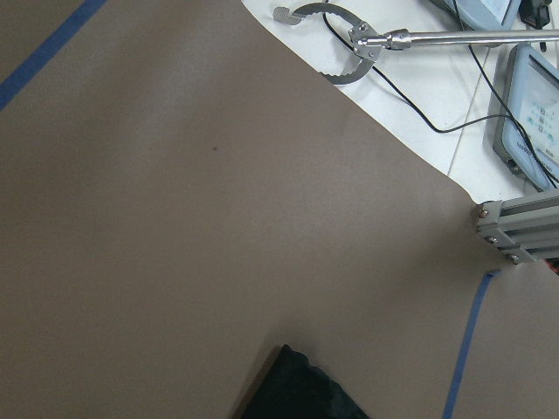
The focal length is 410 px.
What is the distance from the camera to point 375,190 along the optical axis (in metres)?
0.352

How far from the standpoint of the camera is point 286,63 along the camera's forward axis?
1.101ft

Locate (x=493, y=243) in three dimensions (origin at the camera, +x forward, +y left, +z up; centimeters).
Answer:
(39.4, -20.7, -3.1)

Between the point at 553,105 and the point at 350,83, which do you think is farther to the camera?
the point at 553,105

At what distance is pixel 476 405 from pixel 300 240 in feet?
0.724

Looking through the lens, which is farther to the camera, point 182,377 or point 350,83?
point 350,83

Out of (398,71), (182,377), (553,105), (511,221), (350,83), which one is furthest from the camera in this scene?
(553,105)

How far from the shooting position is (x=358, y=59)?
1.695 feet

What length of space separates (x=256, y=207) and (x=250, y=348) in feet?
0.325

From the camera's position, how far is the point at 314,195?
32.3 centimetres

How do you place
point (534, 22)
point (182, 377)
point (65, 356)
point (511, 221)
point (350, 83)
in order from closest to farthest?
1. point (65, 356)
2. point (182, 377)
3. point (511, 221)
4. point (350, 83)
5. point (534, 22)

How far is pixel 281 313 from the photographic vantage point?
29.1cm

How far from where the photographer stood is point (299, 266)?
305 millimetres

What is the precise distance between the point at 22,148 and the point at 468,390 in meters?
0.390

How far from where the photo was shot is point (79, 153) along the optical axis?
0.252 m

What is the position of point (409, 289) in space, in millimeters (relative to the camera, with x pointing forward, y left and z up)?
(347, -110, -66)

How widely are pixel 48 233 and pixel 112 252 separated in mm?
37

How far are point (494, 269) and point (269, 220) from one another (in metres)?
0.245

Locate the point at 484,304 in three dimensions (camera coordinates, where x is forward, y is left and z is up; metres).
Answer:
(0.384, -0.193, -0.088)

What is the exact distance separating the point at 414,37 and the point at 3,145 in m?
0.477

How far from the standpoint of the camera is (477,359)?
36.7 cm

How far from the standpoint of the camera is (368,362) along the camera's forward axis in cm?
31.5

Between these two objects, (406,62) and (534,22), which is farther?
(534,22)
